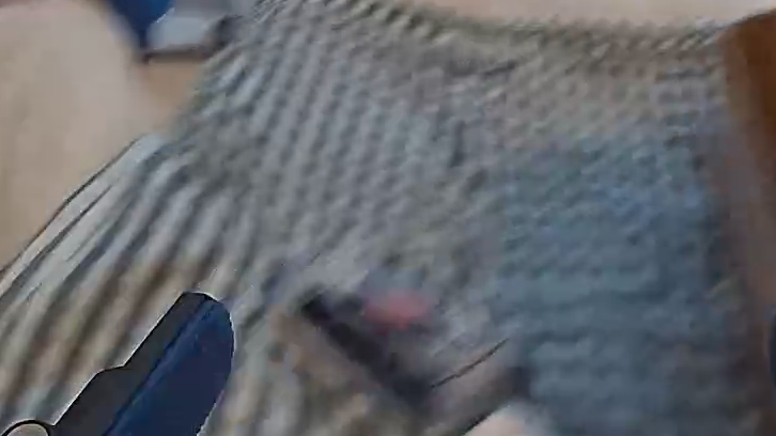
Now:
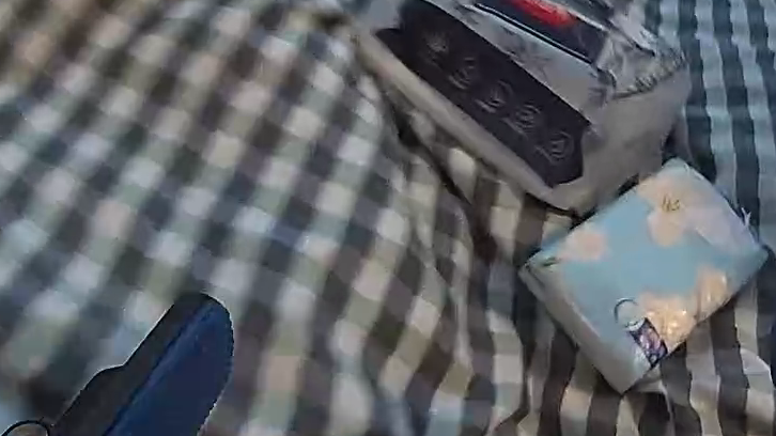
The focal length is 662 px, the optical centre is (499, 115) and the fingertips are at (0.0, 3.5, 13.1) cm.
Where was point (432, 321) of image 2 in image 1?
out of view
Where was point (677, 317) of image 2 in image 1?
out of view
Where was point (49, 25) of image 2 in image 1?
[55, 347]
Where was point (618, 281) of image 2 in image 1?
out of view
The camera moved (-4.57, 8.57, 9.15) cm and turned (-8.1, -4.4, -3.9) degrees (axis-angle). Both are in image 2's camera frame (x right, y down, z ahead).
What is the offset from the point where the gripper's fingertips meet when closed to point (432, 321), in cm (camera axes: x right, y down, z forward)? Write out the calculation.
In image 1: out of view, so can't triangulate
Depth ≈ 18.6 cm
Right of the camera ≈ -2.0 cm
Down from the camera ≈ 6.0 cm
From the fingertips = (right, down, depth) - fingertips = (-2.0, 6.0, 18.6) - (0.0, 3.5, 13.1) = (-2.0, 2.5, 5.5) cm
Between the fingers? no
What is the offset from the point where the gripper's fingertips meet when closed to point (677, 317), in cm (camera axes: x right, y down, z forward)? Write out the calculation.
In image 1: out of view, so can't triangulate
Depth ≈ 19.6 cm
Right of the camera ≈ 5.6 cm
Down from the camera ≈ 6.4 cm
From the fingertips = (right, down, depth) - fingertips = (5.6, 6.4, 19.6) - (0.0, 3.5, 13.1) = (5.6, 2.9, 6.5) cm
Between the fingers? no
